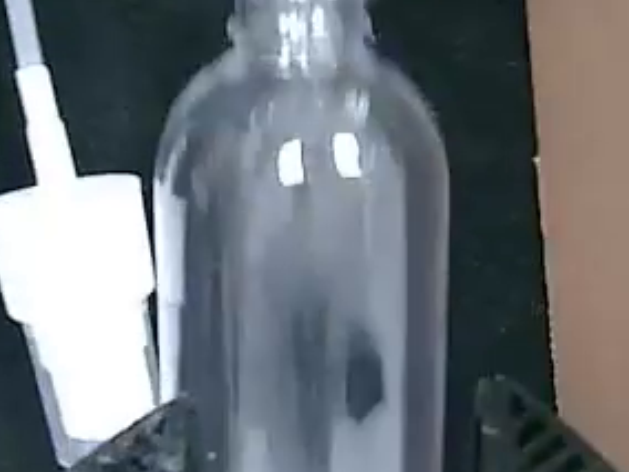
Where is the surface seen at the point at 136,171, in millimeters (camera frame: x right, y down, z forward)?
(-28, -10, 157)

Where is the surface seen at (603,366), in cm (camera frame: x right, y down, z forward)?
(4.5, 2.1, 15.7)

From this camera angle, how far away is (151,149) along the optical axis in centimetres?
15.7

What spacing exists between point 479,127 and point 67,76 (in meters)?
0.07

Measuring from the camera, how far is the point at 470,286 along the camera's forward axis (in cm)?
17.3

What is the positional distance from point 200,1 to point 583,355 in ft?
0.27

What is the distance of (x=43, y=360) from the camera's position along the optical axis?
15.0cm

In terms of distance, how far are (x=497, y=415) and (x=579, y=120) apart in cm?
5.2

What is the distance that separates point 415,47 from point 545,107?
0.077ft

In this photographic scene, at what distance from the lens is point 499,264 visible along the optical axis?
0.17 m

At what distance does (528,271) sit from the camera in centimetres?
17.5

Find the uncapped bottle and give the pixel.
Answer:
[302,222]

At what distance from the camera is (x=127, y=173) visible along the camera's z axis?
0.515 feet

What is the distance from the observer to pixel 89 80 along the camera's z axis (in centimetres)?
15.4

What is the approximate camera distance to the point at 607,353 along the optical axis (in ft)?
0.51
